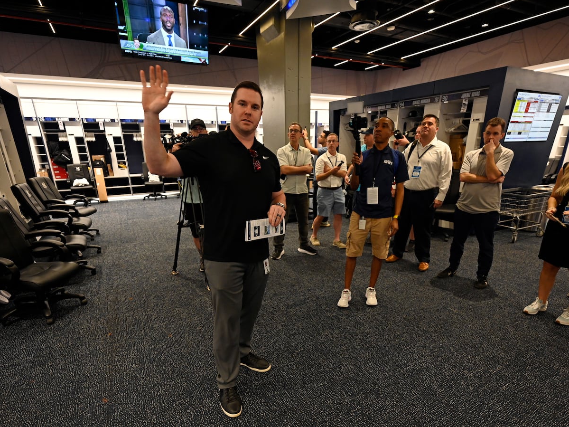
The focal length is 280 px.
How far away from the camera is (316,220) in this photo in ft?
14.5

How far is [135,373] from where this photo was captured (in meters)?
2.01

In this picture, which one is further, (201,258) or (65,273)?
(201,258)

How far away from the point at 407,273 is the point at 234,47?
8.10 metres

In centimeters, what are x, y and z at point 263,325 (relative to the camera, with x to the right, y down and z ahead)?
(-17, 99, 247)

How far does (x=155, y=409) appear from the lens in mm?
1708

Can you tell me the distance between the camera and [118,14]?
186 inches

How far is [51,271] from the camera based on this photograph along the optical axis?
8.93ft

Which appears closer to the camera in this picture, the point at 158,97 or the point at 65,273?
the point at 158,97

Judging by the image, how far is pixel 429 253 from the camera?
3584mm

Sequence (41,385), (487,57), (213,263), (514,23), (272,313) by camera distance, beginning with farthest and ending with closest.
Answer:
(487,57) > (514,23) > (272,313) > (41,385) > (213,263)

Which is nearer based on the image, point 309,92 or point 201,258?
point 201,258

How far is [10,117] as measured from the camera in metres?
6.05

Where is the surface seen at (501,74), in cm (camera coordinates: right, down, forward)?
(340, -216, 413)

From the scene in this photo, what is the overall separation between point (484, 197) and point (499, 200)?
0.19 m

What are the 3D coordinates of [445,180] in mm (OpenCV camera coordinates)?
(2005, -400, 3306)

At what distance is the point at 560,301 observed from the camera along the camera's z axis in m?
2.65

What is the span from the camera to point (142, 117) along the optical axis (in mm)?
8763

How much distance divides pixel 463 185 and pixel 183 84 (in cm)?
857

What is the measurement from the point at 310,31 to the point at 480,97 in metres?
3.18

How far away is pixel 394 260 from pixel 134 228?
4.86 m

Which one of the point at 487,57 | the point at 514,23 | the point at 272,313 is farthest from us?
the point at 487,57

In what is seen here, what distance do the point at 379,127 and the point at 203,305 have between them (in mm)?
2373
